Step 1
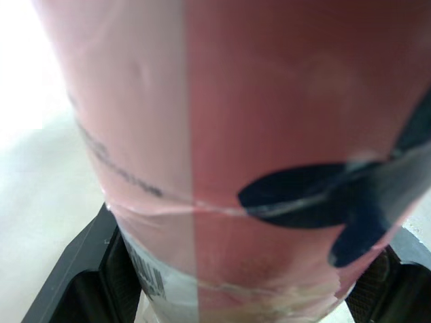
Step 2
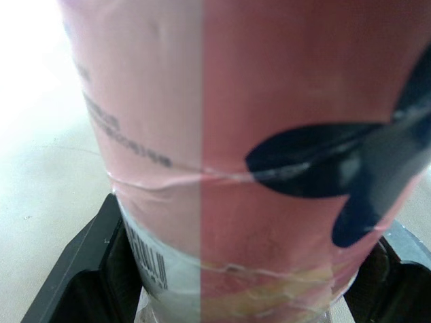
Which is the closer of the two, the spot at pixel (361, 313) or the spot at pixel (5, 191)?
The spot at pixel (361, 313).
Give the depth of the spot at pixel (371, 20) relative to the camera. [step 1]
Around 42mm.
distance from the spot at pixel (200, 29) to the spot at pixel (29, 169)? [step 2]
Around 126mm.
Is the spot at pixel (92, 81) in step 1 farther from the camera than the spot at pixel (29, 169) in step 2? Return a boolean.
False
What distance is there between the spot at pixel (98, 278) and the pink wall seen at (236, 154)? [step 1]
Around 42mm.
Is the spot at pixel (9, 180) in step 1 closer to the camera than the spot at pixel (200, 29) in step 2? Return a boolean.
False
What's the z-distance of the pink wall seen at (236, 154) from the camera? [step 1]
Around 48mm.
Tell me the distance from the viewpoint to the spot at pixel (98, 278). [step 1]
Around 59mm.
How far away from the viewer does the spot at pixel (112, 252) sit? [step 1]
Around 62mm.
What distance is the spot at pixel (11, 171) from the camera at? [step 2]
Around 127mm.
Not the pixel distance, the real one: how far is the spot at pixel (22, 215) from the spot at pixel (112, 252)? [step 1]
Around 73mm.
